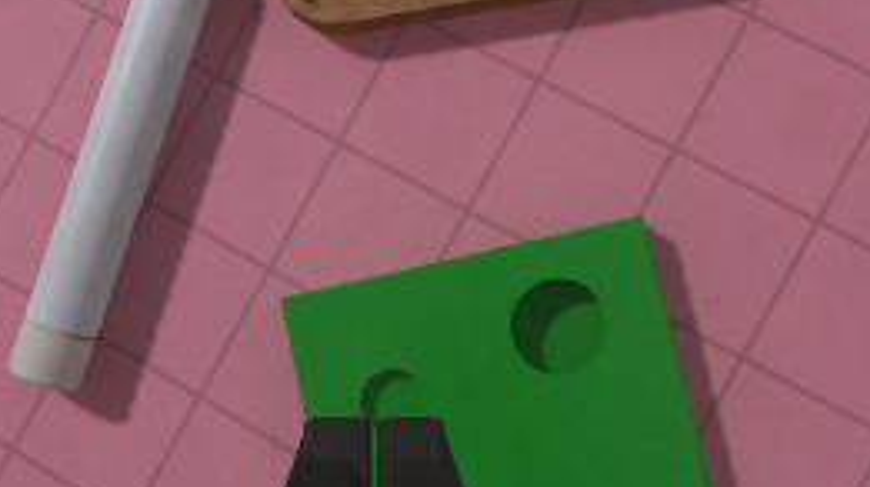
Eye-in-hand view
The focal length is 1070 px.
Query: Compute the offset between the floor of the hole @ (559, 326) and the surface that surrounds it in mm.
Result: 8 mm.
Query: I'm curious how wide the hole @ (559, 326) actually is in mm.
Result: 20 mm.
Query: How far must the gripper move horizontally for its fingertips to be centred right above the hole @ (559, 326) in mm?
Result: 29 mm.
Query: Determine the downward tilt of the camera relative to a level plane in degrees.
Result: 85°.
